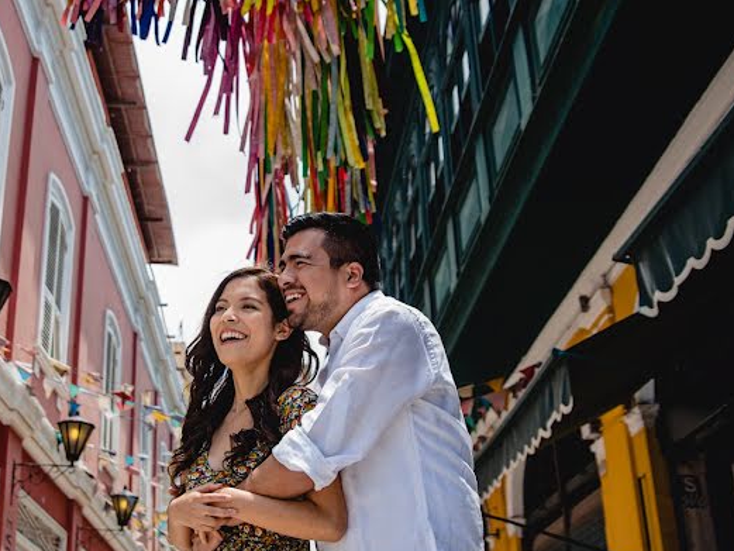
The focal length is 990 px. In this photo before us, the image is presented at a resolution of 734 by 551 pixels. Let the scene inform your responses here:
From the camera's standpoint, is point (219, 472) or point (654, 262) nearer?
point (219, 472)

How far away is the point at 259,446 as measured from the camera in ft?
7.56

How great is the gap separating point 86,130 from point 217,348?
1315 centimetres

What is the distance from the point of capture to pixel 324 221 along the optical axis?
2.55 metres

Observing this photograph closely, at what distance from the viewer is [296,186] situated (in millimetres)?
3353

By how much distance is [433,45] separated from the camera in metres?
11.8

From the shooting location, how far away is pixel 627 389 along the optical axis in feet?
21.0

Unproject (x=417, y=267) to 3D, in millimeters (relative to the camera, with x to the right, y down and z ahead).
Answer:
(672, -114, 13367)

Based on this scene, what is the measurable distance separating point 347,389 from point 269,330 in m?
0.47

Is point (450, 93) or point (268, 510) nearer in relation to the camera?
point (268, 510)

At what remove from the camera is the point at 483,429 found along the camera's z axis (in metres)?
11.9

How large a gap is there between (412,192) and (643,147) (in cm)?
672

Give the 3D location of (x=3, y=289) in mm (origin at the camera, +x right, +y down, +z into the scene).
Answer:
(-2801, 110, 7510)

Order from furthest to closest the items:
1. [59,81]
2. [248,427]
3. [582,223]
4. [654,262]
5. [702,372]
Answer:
[59,81], [582,223], [702,372], [654,262], [248,427]

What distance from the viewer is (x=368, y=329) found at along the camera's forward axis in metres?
2.19

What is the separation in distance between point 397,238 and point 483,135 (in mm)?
6589

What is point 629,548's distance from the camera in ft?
25.2

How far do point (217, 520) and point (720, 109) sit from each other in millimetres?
4900

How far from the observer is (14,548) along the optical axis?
404 inches

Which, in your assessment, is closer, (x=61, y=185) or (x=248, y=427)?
(x=248, y=427)

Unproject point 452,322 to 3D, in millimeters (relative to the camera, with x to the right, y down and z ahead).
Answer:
(886, 482, 10413)

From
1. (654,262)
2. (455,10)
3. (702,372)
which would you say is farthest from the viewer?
(455,10)

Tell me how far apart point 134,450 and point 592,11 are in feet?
50.7
